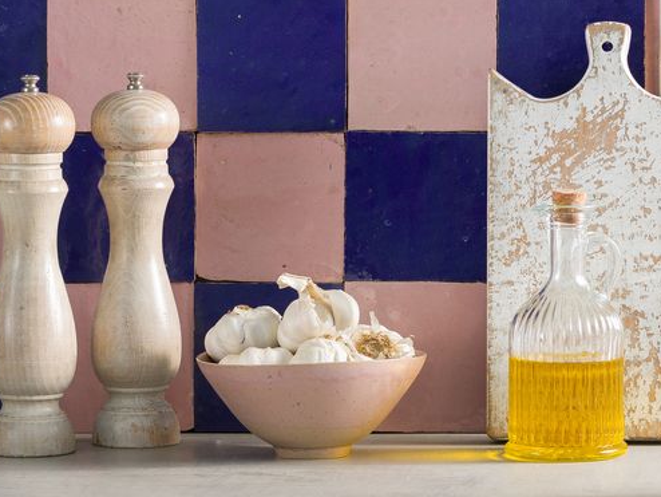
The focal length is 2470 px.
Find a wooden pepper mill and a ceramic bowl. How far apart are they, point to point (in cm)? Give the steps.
Wooden pepper mill: pixel (28, 277), depth: about 156.2 cm
Ceramic bowl: pixel (313, 402), depth: about 152.5 cm
Gap in the image plane: about 19.9 cm
Depth gap = 156.2 - 152.5 = 3.7 cm
Distance = sqrt(gap in the image plane^2 + depth gap^2) = sqrt(19.9^2 + 3.7^2) = 20.2 cm
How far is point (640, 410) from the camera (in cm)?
162.0
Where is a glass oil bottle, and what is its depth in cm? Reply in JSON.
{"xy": [570, 351], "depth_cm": 156.1}
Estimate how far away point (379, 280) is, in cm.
167.4
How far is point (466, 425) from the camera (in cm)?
167.4
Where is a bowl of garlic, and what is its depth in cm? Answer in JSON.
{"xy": [308, 370], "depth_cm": 151.6}
